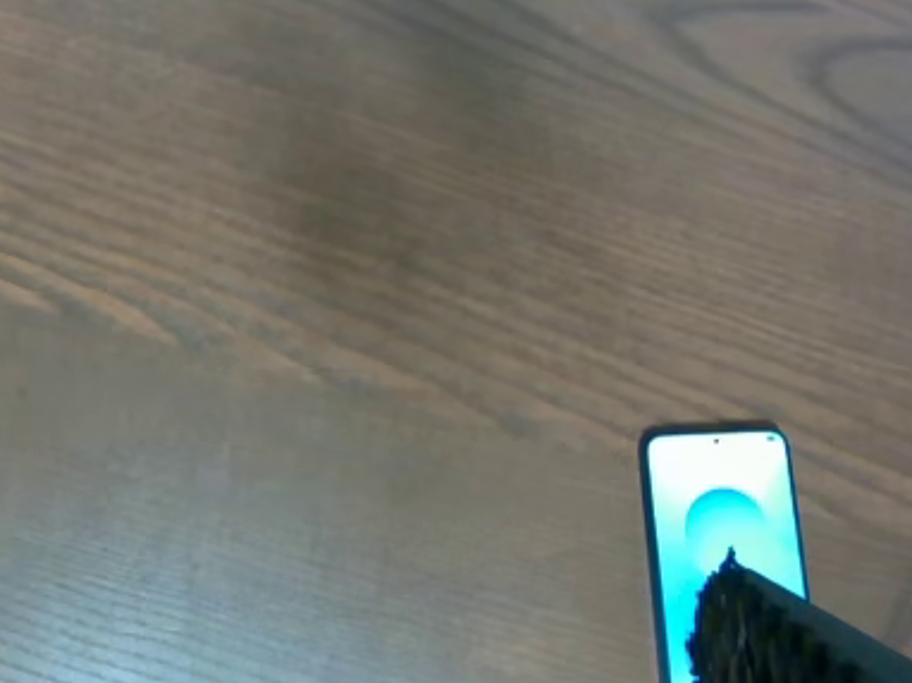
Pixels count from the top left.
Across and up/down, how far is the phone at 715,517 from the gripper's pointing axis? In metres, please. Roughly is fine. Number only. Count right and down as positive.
[0.18, 0.17]
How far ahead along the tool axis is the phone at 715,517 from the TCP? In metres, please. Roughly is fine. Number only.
0.23
